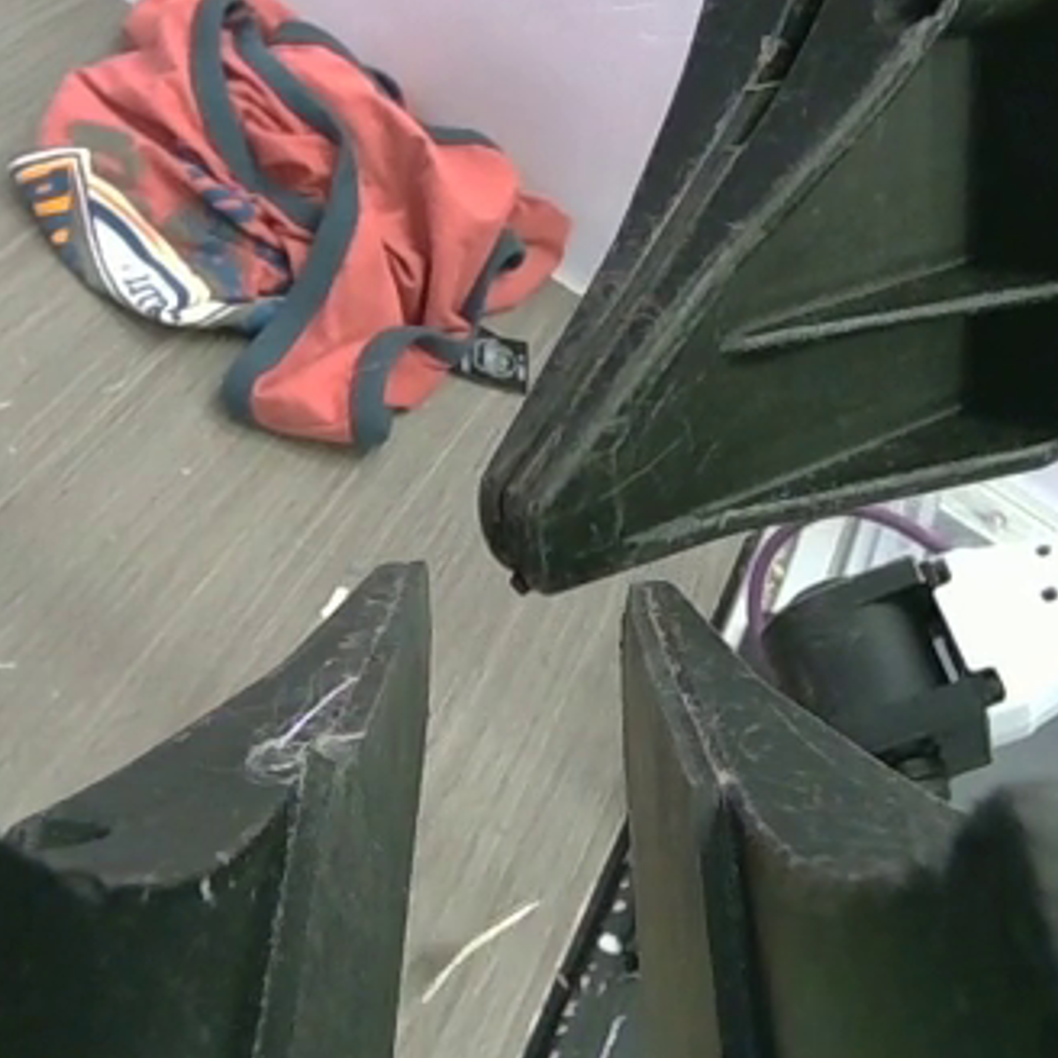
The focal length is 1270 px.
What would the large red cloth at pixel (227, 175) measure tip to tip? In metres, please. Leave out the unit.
0.249
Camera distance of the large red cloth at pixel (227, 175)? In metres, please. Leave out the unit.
0.621
